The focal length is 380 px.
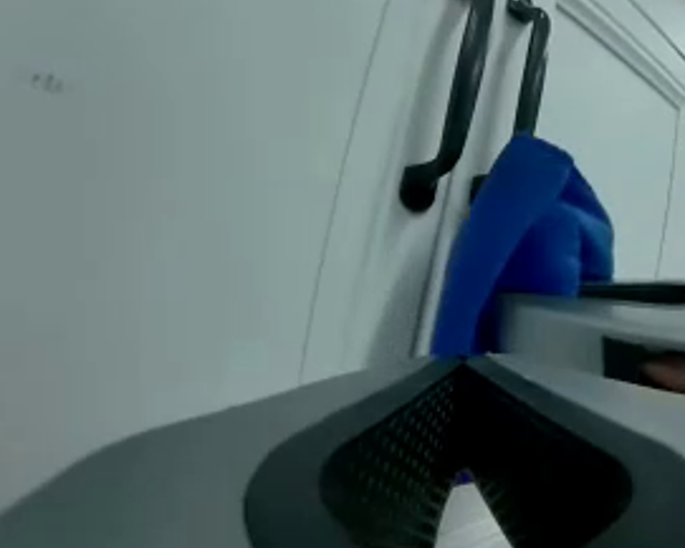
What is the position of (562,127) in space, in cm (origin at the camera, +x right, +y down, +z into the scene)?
(12.7, -8.4, 18.6)

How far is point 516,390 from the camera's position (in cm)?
8.6

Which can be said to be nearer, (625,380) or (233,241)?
(625,380)

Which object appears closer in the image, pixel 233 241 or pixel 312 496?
pixel 312 496

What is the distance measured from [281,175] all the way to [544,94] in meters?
0.151

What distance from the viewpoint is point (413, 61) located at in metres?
0.146

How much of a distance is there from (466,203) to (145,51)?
0.147 metres

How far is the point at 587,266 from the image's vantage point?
0.146 m

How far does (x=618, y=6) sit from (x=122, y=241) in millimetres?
321

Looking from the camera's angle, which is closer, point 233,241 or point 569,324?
point 569,324

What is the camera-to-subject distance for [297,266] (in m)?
0.159

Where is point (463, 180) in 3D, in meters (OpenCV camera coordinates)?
(0.055, -0.043, 0.168)

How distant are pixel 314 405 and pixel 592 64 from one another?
250 mm

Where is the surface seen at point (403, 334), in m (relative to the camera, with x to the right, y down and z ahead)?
(0.027, 0.029, 0.180)

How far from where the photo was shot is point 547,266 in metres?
0.132

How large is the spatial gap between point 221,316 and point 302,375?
0.137 feet

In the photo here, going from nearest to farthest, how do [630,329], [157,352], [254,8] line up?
[630,329], [254,8], [157,352]

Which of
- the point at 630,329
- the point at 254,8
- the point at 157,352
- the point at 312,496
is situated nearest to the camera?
the point at 312,496

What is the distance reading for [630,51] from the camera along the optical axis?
192mm

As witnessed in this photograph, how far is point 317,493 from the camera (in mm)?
63

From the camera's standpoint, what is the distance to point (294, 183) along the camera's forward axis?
0.490 ft

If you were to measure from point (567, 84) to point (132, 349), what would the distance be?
0.255 m

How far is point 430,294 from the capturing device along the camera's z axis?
179 mm
